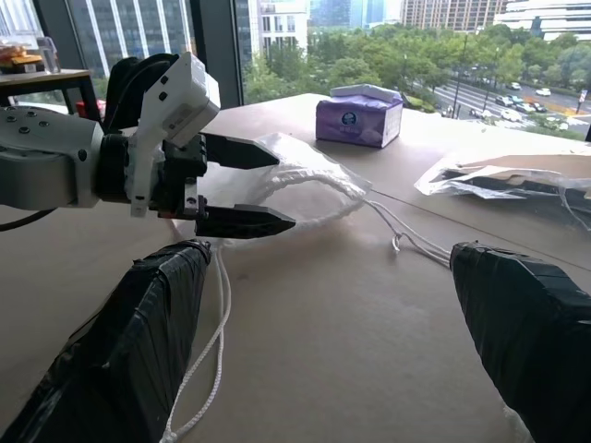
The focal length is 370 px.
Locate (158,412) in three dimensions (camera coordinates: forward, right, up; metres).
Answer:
(0.067, -0.025, -0.036)

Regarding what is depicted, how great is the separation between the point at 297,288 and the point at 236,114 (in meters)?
0.595

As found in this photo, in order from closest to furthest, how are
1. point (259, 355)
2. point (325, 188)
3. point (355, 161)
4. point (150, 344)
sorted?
point (150, 344) < point (259, 355) < point (325, 188) < point (355, 161)

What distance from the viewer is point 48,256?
0.345m

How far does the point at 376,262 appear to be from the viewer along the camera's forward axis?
0.304m

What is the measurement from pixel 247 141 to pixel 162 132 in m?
0.107

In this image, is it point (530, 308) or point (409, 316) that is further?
point (409, 316)

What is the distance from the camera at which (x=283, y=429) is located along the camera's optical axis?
189 millimetres

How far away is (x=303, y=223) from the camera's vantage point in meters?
0.336

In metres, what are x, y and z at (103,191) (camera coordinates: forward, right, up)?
(0.256, -0.132, 0.021)

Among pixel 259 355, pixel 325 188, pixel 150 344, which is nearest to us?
pixel 150 344

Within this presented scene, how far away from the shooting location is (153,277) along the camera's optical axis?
7.2 cm

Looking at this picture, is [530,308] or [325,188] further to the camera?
[325,188]

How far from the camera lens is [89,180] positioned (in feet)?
0.791

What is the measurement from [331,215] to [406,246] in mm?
73

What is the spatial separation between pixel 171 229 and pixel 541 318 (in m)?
0.352

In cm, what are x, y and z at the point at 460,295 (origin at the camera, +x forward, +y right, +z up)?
(9.8, 4.6, -2.0)

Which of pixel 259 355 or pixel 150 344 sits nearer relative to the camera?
pixel 150 344

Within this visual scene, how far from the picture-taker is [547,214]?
350 millimetres

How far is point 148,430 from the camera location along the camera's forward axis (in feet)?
0.211

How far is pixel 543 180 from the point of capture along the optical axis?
34.8 cm

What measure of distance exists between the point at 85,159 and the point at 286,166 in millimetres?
156

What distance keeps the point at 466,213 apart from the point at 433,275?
115 millimetres
